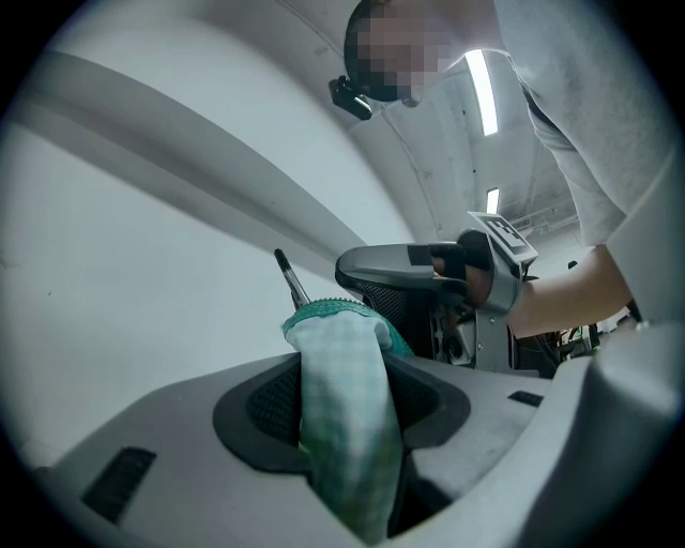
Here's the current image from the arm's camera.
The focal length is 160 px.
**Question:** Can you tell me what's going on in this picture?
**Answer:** A person wearing a head-mounted device leans over while a gripper holds a green and white checked pouch with a pen sticking out of it, near a white wall.

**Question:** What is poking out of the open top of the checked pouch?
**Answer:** A pen

**Question:** Pick the nearer of the surface at [421, 186] and the pencil pouch located at [340, 368]. Tell me briefly.
**Answer:** the pencil pouch located at [340, 368]

**Question:** What's the depth to the surface at [437, 182]? (Unit: millimeters) Tell me briefly.
**Answer:** Somewhere near 2154 millimetres.

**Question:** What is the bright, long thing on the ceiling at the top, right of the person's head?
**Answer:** A ceiling light

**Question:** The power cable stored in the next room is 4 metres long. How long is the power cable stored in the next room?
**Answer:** 4 metres

